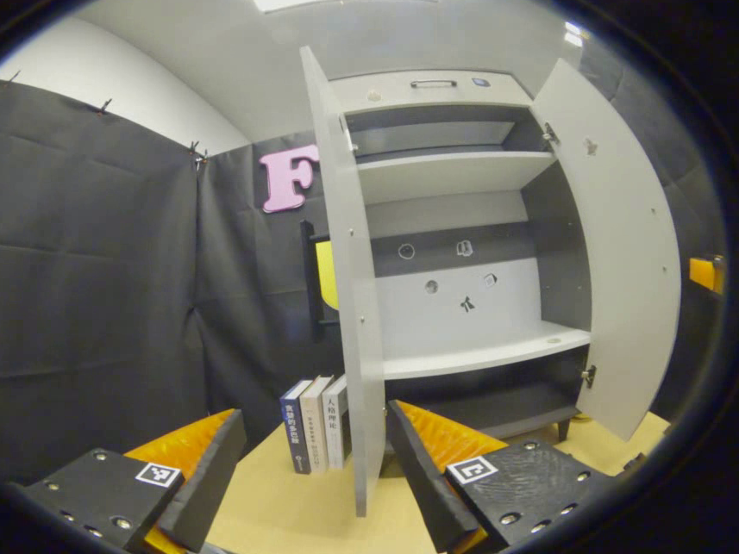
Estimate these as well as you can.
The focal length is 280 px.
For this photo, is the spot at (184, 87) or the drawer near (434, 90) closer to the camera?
drawer near (434, 90)

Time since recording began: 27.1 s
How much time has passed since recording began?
27.1 s

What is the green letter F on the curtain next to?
The letter F is pink, not green; it's next to the cabinet's left door.

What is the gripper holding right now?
Nothing; its jaws are empty.

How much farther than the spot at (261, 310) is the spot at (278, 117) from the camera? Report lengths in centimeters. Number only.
113.8

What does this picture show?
A fisheye view of a gripper's open jaws in front of a white and grey cabinet with its doors open, with books beside it on a light wooden surface and dark curtains behind.

